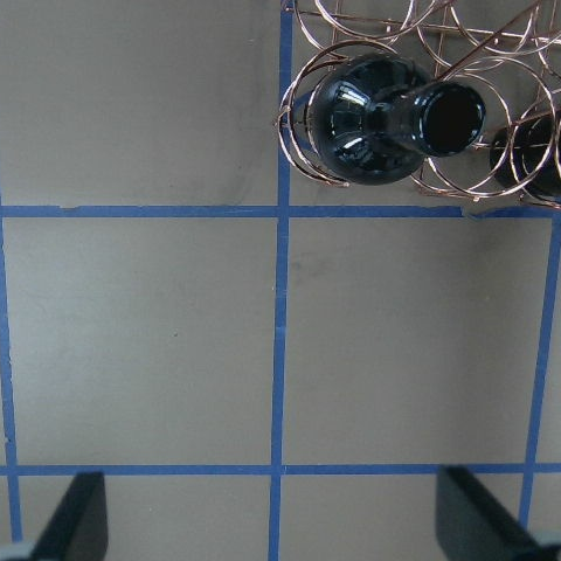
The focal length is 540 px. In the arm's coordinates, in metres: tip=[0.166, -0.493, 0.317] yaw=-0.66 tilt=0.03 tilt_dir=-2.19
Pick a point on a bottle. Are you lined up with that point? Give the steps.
Bottle: at (379, 113)
Where the gripper would land: (241, 304)
Error right in the picture ≈ 0.063 m
Error up in the picture ≈ 0.125 m
Picture right, in the arm's axes = (cos(yaw), sin(yaw)) = (cos(-0.66), sin(-0.66)) = (0.790, -0.613)
Picture up, in the arm's axes = (-sin(yaw), cos(yaw)) = (0.613, 0.790)
Move = error right × picture right + error up × picture up = 0.063 × (0.790, -0.613) + 0.125 × (0.613, 0.790) = (0.126, 0.060) m
New position = tip + move = (0.166, -0.493) + (0.126, 0.060) = (0.292, -0.433) m
Distance to move = √(0.126² + 0.060²) = 0.140 m
Lined up (within 0.02 m)? 0.140 ≥ 0.02, so no
